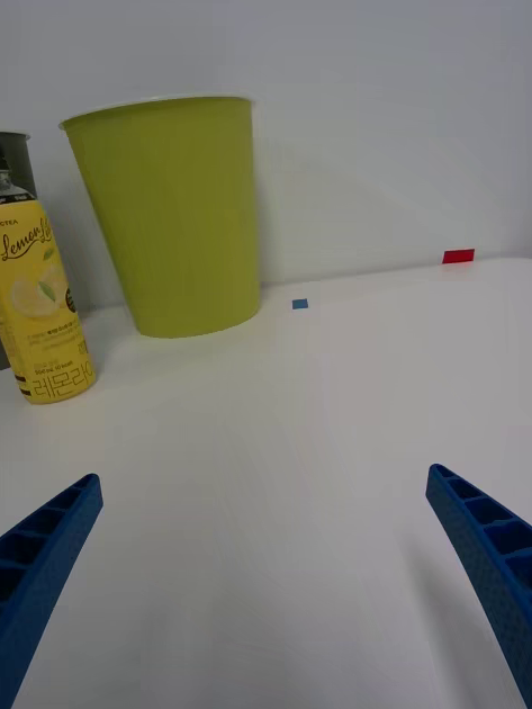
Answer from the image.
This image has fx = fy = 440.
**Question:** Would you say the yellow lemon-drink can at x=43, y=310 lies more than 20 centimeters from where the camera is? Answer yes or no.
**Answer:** yes

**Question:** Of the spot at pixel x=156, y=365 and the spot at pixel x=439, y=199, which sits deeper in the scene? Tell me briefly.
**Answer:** I think the spot at pixel x=439, y=199.

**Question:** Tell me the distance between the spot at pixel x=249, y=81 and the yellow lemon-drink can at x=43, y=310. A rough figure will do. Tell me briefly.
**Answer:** It comes to 39 centimeters.

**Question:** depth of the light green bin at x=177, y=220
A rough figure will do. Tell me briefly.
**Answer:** Depth: 43 centimeters.

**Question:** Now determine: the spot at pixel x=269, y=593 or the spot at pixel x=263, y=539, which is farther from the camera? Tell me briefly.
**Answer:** The spot at pixel x=263, y=539 is further.

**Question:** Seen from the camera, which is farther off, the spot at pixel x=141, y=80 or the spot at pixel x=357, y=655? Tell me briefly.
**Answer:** The spot at pixel x=141, y=80.

